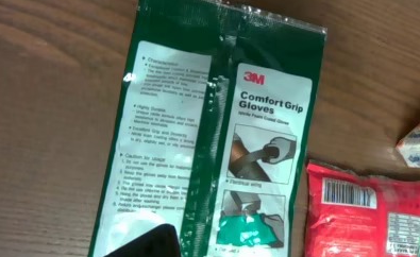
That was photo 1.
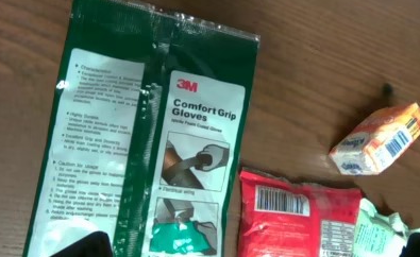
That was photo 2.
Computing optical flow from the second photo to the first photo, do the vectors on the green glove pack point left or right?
Right.
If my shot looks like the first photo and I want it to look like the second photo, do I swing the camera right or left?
Right.
